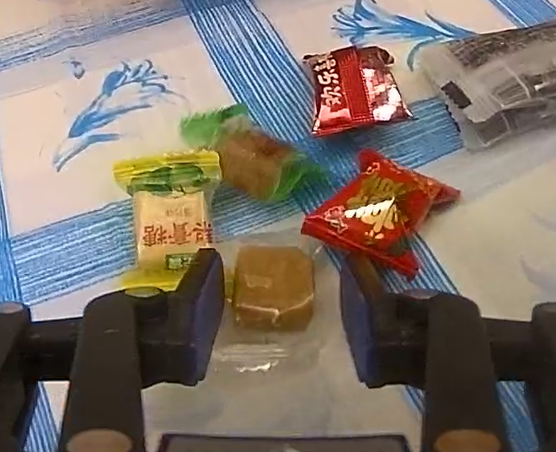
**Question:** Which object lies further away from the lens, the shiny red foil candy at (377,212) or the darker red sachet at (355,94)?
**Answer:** darker red sachet

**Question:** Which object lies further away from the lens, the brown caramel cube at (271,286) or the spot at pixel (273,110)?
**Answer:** spot at pixel (273,110)

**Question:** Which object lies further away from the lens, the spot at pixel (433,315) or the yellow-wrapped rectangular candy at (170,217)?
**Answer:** yellow-wrapped rectangular candy at (170,217)

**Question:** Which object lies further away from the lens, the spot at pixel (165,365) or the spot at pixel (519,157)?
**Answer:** spot at pixel (519,157)

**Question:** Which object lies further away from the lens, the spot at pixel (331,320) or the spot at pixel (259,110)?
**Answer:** spot at pixel (259,110)

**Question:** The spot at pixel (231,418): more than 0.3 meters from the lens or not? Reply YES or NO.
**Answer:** NO

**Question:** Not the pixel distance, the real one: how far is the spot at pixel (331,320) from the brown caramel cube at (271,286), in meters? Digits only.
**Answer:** 0.020

